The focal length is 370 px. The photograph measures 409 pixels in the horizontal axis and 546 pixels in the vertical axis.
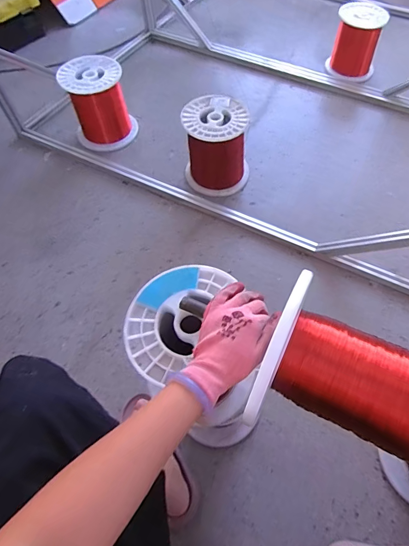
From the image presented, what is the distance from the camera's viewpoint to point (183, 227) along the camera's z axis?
1.11m

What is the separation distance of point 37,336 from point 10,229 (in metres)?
0.36

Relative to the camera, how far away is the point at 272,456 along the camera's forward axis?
0.82 m

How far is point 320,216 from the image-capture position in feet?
3.72

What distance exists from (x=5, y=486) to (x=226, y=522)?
503 mm

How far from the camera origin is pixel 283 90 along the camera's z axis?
1411 mm

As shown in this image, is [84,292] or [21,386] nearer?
[21,386]

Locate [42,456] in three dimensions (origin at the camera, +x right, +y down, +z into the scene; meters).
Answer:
(-0.169, 0.190, 0.440)

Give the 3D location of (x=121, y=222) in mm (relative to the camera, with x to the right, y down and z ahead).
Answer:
(-244, -158, 1134)

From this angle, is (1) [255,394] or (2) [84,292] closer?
(1) [255,394]

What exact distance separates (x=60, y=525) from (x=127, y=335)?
21.6 cm

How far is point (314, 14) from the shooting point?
173.5 cm

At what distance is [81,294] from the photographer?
1.03m

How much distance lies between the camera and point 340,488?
783 mm

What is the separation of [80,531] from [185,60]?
5.544 ft

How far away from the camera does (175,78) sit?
151.6 centimetres

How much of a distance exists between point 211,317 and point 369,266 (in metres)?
0.70

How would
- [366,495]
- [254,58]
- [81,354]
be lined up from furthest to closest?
[254,58]
[81,354]
[366,495]

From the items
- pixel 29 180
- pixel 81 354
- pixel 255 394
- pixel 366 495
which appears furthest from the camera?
pixel 29 180

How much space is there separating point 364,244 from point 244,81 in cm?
94.5

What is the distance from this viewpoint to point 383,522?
0.75 meters

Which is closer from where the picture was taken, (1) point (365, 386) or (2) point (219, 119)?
(1) point (365, 386)

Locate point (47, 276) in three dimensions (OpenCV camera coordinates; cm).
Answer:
(-42.1, 0.1, 106.6)
